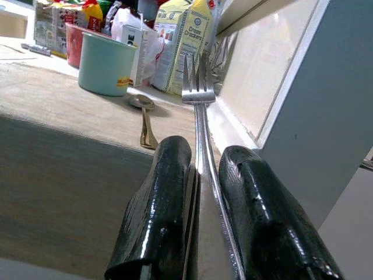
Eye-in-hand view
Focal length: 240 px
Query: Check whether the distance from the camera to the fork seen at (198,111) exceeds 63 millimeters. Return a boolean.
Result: True
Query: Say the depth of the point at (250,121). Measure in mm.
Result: 232 millimeters
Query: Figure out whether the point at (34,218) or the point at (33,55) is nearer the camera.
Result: The point at (34,218)
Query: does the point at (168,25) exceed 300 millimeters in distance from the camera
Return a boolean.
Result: True
